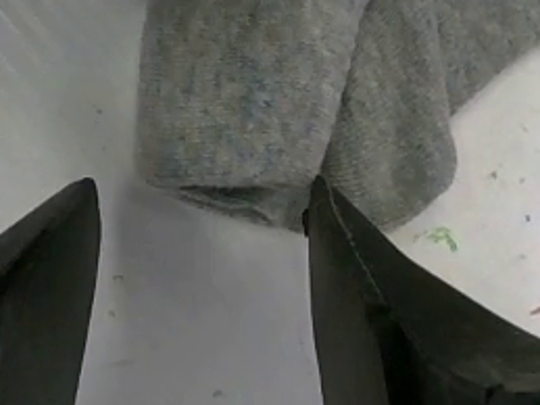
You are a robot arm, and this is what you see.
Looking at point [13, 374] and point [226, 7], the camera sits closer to point [13, 374].
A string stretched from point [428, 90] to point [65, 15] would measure 7 cm.
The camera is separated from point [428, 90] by 16 cm.
